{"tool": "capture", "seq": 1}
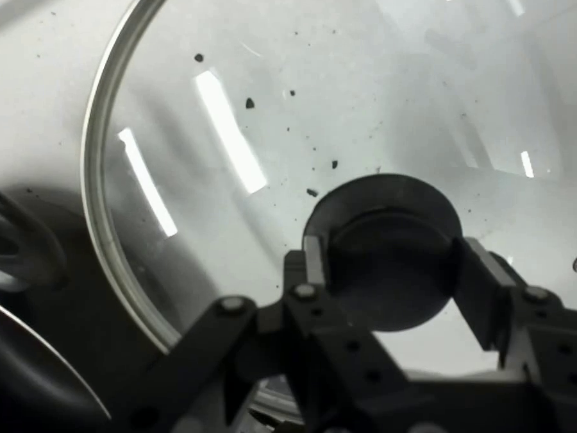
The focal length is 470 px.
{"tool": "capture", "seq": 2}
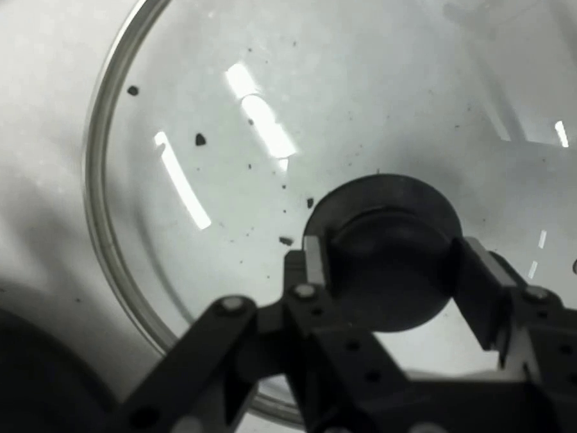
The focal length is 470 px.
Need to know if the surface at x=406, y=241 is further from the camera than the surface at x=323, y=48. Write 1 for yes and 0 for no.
0
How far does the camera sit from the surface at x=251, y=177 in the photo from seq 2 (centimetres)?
23
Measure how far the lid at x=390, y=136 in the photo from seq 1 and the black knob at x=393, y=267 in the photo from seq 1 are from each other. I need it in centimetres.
12
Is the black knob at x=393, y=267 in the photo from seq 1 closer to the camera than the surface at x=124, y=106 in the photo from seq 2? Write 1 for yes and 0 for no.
1
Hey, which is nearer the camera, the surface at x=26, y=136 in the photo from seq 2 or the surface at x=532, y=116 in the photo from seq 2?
surface at x=532, y=116 in the photo from seq 2
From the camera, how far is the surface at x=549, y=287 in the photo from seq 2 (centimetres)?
22
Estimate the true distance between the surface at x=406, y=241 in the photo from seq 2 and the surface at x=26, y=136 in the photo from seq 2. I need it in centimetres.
20
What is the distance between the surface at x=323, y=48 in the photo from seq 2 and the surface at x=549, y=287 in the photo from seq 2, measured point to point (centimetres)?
15
